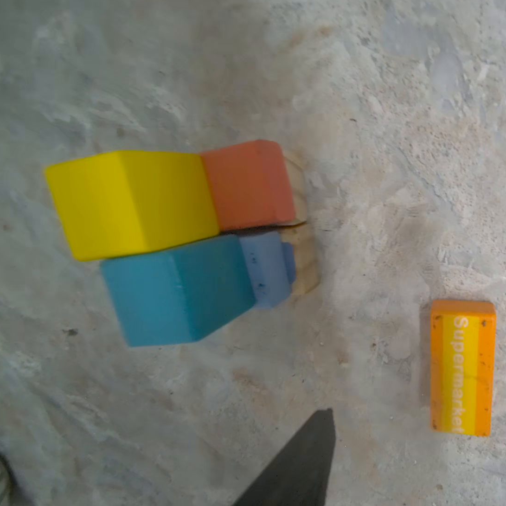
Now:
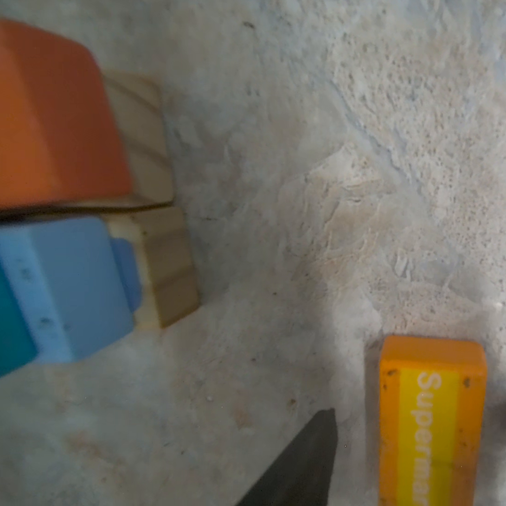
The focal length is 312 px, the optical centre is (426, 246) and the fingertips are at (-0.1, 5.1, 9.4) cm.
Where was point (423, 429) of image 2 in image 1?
[458, 354]
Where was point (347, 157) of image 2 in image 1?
[408, 191]
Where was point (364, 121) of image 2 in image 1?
[418, 169]
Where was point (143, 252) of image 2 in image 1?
[298, 249]
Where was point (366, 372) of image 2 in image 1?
[421, 324]
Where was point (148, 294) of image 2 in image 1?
[299, 273]
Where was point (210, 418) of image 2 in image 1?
[321, 357]
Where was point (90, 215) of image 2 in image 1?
[271, 230]
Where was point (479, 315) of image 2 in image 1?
[491, 285]
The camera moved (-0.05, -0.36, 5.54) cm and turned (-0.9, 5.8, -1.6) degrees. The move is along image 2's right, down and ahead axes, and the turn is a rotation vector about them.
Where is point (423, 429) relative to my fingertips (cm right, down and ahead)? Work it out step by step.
In image 1: (458, 354)
Lens distortion: small
Corrected for the turn = (458, 354) rotated by (0.9, -5.8, 1.6) degrees = (423, 348)
Shift in y = 348 − 429 = -81 px
Pixels from centre = 348 − 246 = 102 px
Depth = (focal length × move down − pixels from centre × move ahead) ÷ shift = (312 × (-0.36) − 102 × 5.54) ÷ (-81) = (-112.32 − 565.08) ÷ (-81) = -677.4 ÷ (-81) = 8.4 cm
Right of the camera ≈ -0.1 cm
Down from the camera ≈ 4.6 cm
Offset = (right, down, depth) − fingertips = (-0.1, 4.6, 8.4) − (-0.1, 5.1, 9.4) = (0.0, -0.5, -1.0) cm
Between the fingers? yes
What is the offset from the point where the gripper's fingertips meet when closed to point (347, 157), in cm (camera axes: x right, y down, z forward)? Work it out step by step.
In image 1: (408, 191)
Lens distortion: small
Corrected for the turn = (408, 191) rotated by (0.9, -5.8, 1.6) degrees = (378, 184)
Shift in x = 378 − 347 = 31 px
Pixels from centre = 378 − 426 = -48 px
Depth = (focal length × move right − pixels from centre × move ahead) ÷ shift = (312 × (-0.05) − (-48) × 5.54) ÷ 31 = (-15.6 − (-265.92)) ÷ 31 = 250.32 ÷ 31 = 8.1 cm
Right of the camera ≈ -2.1 cm
Down from the camera ≈ -2.1 cm
Offset = (right, down, depth) − fingertips = (-2.1, -2.1, 8.1) − (-0.1, 5.1, 9.4) = (-2.0, -7.2, -1.3) cm
Between the fingers? no
